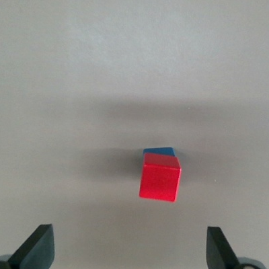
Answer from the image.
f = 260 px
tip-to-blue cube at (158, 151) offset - 27 millimetres to the right, then 6 millimetres up, then 258 millimetres forward.
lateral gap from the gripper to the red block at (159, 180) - 26 millimetres to the right.
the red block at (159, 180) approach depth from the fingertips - 177 millimetres.
